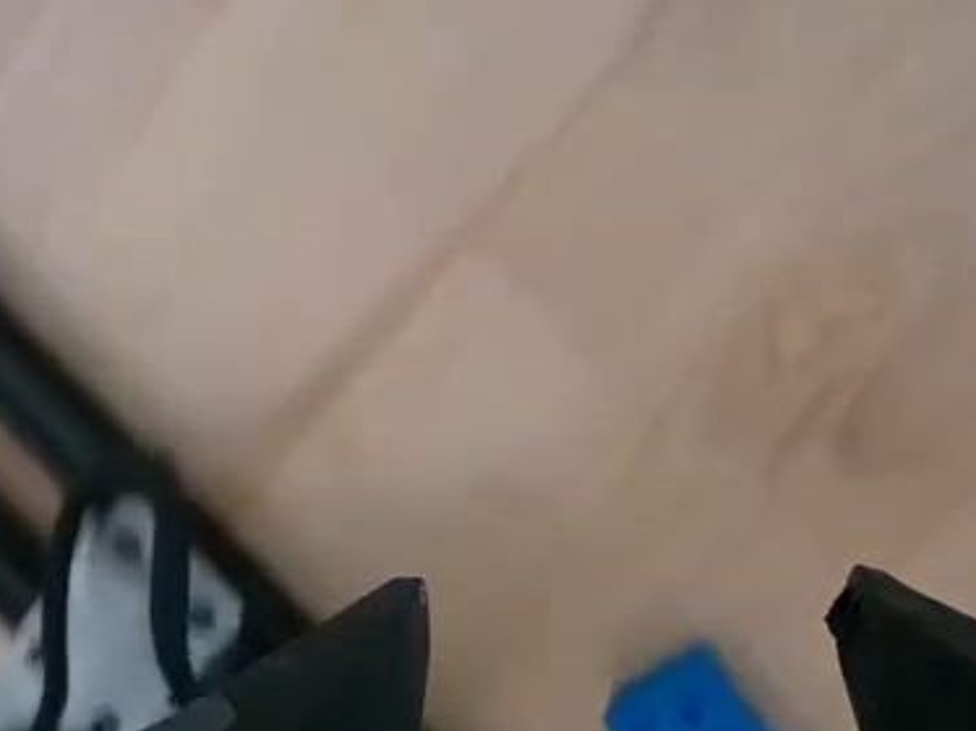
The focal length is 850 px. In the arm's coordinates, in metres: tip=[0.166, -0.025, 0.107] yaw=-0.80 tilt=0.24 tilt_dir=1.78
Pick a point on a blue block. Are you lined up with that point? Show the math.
Blue block: pixel (687, 729)
Where the gripper would land: (687, 439)
Error right in the image ≈ 0.003 m
Error up in the image ≈ -0.075 m
Image right, in the arm's axes = (cos(yaw), sin(yaw)) = (cos(-0.80), sin(-0.80)) = (0.697, -0.717)
Image up, in the arm's axes = (-sin(yaw), cos(yaw)) = (0.717, 0.697)
Move = error right · image right + error up · image up = 0.003 · (0.697, -0.717) + (-0.075) · (0.717, 0.697) = (-0.052, -0.054) m
Goal = tip + move = (0.166, -0.025) + (-0.052, -0.054) = (0.114, -0.079) m
Distance to move = √((-0.052)² + (-0.054)²) = 0.075 m
Lined up (within 0.02 m)? 0.075 ≥ 0.02, so no
